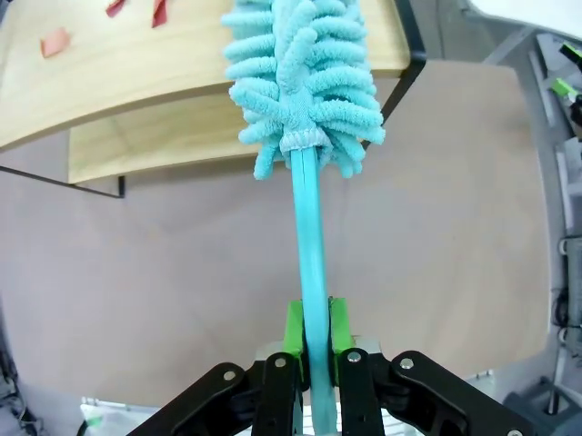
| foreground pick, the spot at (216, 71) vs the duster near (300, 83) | the duster near (300, 83) |
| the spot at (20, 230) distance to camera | 53.6 centimetres |
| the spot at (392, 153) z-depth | 53.3 centimetres |
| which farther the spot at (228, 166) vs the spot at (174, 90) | the spot at (228, 166) |
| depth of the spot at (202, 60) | 19.4 centimetres |
